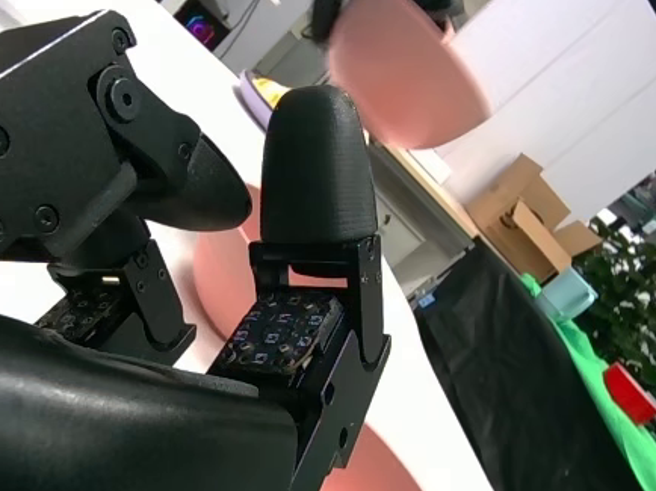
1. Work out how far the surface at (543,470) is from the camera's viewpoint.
86.1 cm.
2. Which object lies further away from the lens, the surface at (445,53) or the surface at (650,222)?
The surface at (650,222).
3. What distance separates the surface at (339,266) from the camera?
12.0 cm.
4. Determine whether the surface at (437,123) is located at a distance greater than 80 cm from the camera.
Nope.
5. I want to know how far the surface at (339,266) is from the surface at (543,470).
86.8 cm.
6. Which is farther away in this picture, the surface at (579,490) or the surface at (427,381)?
The surface at (579,490).
